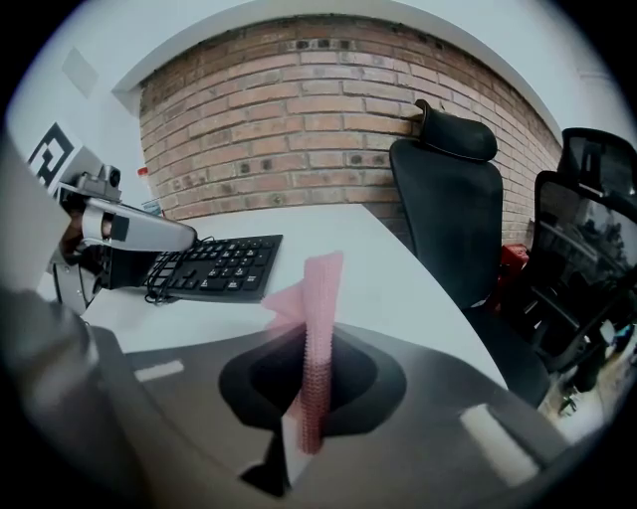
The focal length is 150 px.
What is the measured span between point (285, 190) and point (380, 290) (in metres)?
0.45

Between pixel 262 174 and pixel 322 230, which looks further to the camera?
pixel 262 174

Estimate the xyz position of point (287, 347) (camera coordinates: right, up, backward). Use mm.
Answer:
(-17, -53, -71)

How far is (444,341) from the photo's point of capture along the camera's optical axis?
98 millimetres

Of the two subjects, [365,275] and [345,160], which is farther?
[345,160]

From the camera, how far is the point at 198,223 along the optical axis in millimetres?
444

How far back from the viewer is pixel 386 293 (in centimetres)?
15.7

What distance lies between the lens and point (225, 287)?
143mm

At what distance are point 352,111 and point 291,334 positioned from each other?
0.56 metres

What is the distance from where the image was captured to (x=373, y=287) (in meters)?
0.17

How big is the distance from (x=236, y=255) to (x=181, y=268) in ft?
0.30

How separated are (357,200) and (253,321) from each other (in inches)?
19.02

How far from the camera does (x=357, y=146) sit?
0.42 m

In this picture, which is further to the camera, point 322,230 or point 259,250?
point 322,230

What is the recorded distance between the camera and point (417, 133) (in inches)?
14.99

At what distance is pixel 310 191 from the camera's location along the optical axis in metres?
0.49

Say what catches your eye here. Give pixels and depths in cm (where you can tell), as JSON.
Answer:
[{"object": "cloth", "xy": [320, 299]}, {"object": "black office chair", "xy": [448, 199], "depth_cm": 32.0}]

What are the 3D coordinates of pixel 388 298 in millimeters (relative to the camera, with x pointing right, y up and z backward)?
(76, -55, -151)
